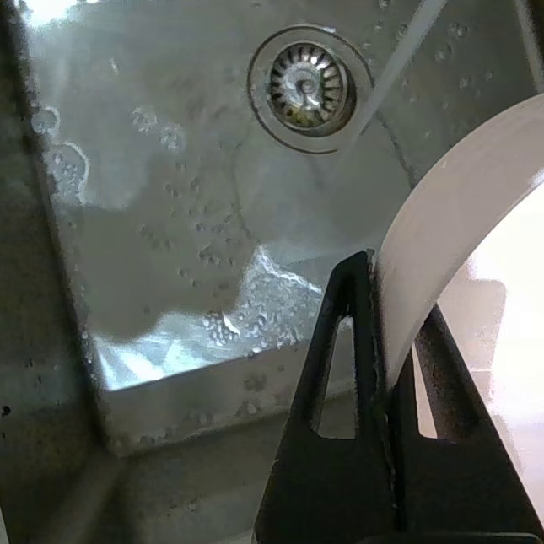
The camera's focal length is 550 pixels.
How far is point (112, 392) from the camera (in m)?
0.442
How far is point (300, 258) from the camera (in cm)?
48.9
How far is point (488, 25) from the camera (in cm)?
53.2
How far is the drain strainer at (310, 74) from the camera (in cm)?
52.2
